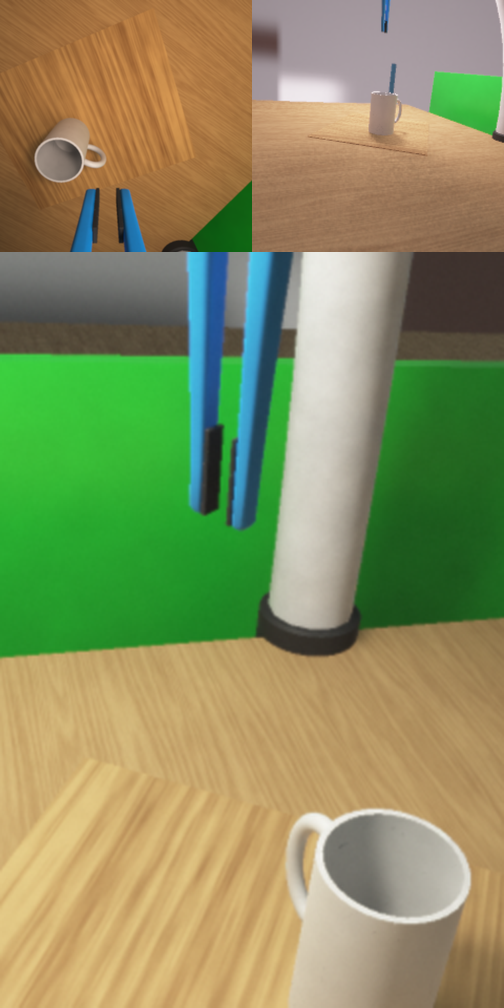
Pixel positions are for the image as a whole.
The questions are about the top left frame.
The axial distance from the jaws to the mug is 26.9 cm.
The left/right displacement of the mug relative to the tool tip is 8.3 cm left.
